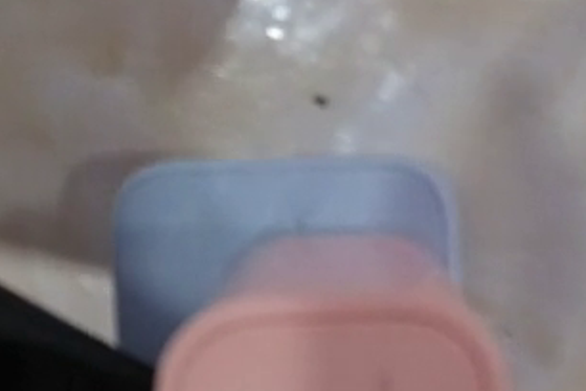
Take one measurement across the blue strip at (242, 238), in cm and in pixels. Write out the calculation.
True size ≈ 4.0 cm
Opposite edges: (114, 274), (439, 185)
Apparent size = √((439 - 114)² + (274 - 185)²) = 337 px
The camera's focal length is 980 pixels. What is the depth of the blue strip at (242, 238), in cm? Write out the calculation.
Depth = focal length × true size / apparent size = 980 × 4.0 / 337 = 11.6 cm
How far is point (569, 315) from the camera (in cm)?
14.3
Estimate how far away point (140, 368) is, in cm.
10.4
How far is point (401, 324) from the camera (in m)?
0.072
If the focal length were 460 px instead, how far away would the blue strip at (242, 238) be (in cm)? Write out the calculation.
Depth = focal length × true size / apparent size = 460 × 4.0 / 337 = 5.5 cm
